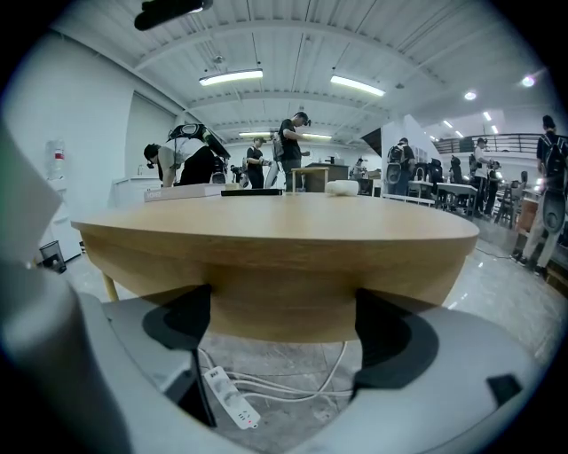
Input: Is the point at [256, 104] further back in the scene than the point at [305, 98]? Return a boolean.
Output: true
Input: What distance separates the point at [318, 103] from the camera in meters?
Output: 2.7 meters
Input: What is the depth value of the point at [355, 113] in meters?
Output: 3.2 meters
